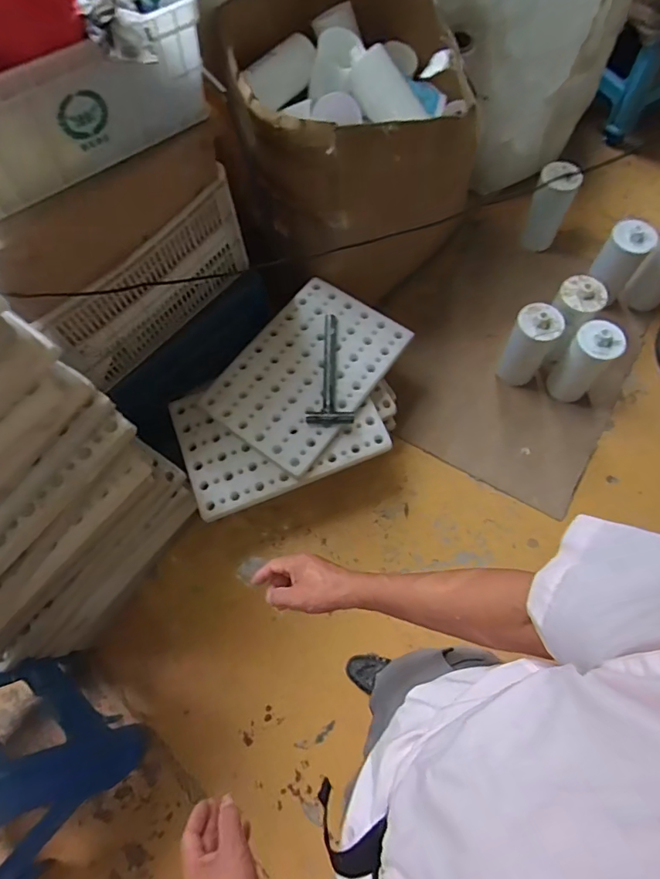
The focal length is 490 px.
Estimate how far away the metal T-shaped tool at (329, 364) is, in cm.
132.9
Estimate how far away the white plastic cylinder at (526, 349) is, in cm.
138.8
